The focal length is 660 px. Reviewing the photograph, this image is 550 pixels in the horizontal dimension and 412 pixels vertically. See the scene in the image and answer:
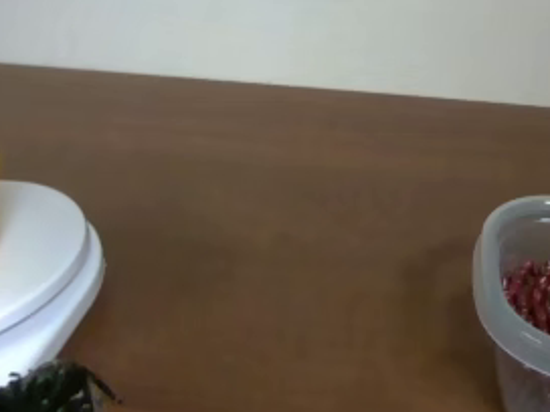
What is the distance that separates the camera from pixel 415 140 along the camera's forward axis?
1.760ft

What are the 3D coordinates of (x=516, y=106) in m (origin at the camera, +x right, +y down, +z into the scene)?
(0.227, -0.094, 0.586)

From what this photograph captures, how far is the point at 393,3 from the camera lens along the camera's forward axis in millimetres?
571

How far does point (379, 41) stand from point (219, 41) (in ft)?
0.497

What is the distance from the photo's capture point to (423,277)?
386mm

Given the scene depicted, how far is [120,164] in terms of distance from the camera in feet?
1.709

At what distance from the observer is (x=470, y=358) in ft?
1.084

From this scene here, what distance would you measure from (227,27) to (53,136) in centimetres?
18.0

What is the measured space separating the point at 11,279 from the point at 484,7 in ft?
1.392

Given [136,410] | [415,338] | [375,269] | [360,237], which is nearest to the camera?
[136,410]

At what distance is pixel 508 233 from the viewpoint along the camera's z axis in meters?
0.307

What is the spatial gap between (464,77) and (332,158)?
0.174 meters

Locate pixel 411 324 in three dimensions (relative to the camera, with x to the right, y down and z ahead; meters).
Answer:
(0.075, 0.065, 0.355)

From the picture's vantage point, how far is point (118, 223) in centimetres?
45.2

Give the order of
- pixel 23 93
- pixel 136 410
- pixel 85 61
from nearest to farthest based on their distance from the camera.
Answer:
pixel 136 410, pixel 23 93, pixel 85 61

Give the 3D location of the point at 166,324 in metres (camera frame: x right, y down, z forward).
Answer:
(-0.054, 0.062, 0.369)

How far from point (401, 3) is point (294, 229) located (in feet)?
0.843

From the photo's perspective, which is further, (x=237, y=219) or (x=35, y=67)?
(x=35, y=67)

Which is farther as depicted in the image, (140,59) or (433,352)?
(140,59)

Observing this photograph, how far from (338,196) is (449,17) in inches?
8.65

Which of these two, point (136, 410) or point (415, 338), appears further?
point (415, 338)

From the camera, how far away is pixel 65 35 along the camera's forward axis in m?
0.670

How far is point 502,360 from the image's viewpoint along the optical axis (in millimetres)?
270
